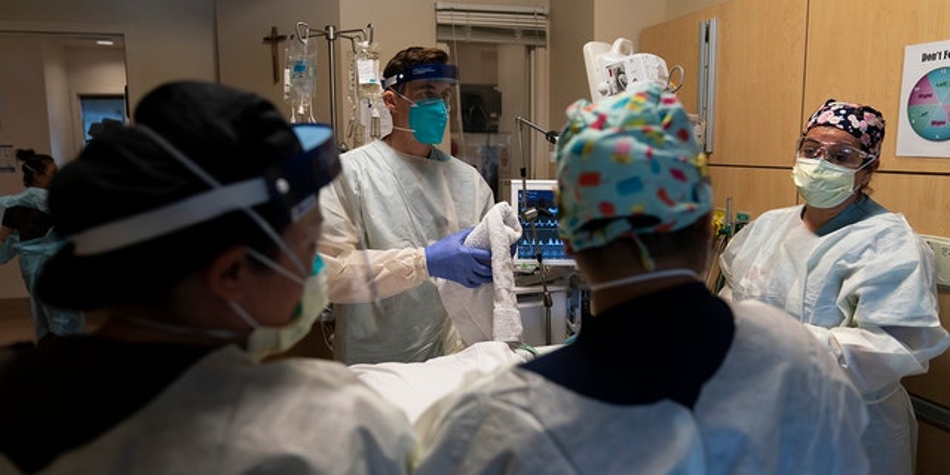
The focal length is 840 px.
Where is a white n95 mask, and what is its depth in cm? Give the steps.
Location: (299, 318)
Edge pixels: (254, 355), (322, 260)
Span in pixels = √((322 − 254)² + (355 − 260)²) = 117 px
Real span ≈ 12.7 cm
Depth = focal length × real span ÷ span in pixels = 840 × 12.7 ÷ 117 = 91.2 cm
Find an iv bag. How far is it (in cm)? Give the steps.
Location: (365, 94)
Edge pixels: (365, 42), (365, 141)
Span in pixels = 141 − 42 = 99 px
Real span ≈ 27.5 cm
Depth = focal length × real span ÷ span in pixels = 840 × 27.5 ÷ 99 = 233.3 cm
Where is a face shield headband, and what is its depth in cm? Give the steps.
Location: (226, 198)
Edge pixels: (74, 242), (339, 162)
Span in pixels = √((339 − 74)² + (242 − 162)²) = 277 px
Real span ≈ 26.2 cm
Depth = focal length × real span ÷ span in pixels = 840 × 26.2 ÷ 277 = 79.5 cm
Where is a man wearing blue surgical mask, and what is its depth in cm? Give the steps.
Location: (403, 224)
Edge pixels: (382, 361), (426, 49)
Span in pixels = √((426 − 382)² + (361 − 49)²) = 315 px
Real span ≈ 70.6 cm
Depth = focal length × real span ÷ span in pixels = 840 × 70.6 ÷ 315 = 188.3 cm
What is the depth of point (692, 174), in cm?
86.9
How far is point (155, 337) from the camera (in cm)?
80.7
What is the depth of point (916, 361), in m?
1.660
